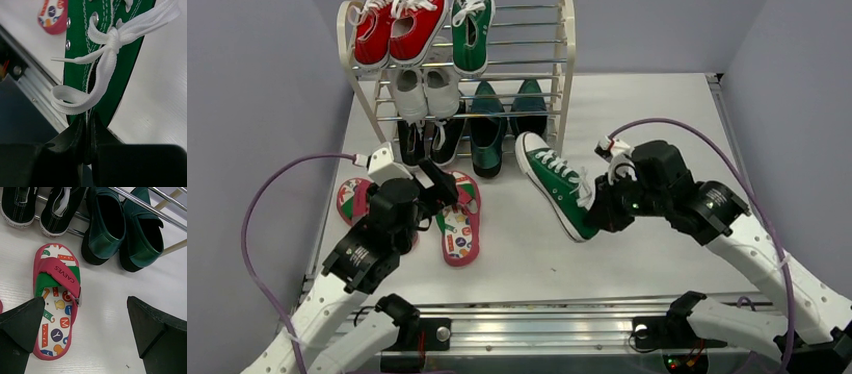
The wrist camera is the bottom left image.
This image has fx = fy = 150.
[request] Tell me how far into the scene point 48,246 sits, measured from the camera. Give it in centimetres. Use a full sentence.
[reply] In this image, the depth of point 48,246 is roughly 34.6 cm.
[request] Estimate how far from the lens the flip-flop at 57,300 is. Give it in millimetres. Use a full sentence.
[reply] From where the picture was taken, the flip-flop at 57,300 is about 329 mm away.
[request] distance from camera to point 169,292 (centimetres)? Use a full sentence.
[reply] The depth of point 169,292 is 55.1 cm.
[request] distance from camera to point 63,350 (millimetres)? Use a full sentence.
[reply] The camera is separated from point 63,350 by 309 mm.
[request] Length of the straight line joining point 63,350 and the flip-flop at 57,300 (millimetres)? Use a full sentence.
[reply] Between point 63,350 and the flip-flop at 57,300, the distance is 105 mm.
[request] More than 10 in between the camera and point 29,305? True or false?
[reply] false
